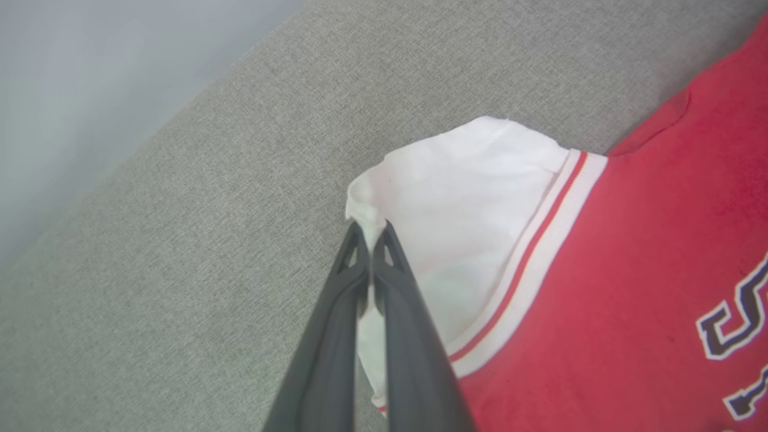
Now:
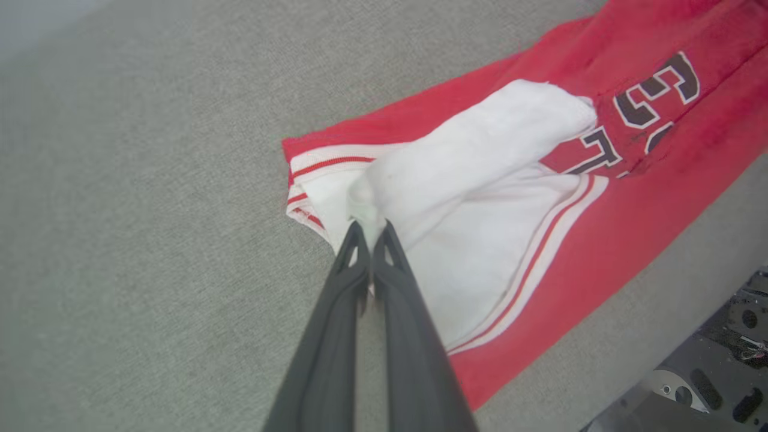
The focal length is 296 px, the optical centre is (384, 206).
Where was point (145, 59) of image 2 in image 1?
[185, 308]
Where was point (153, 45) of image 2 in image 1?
[190, 284]
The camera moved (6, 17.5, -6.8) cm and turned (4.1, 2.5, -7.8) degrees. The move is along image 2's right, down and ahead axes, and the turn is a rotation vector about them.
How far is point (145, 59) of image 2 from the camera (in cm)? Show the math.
In image 1: (185, 308)
Lens distortion: too large to triangulate
Depth by eye ≈ 23.0 cm
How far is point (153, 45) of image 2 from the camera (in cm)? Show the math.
In image 1: (190, 284)
Lens distortion: too large to triangulate
Depth by eye ≈ 23.3 cm
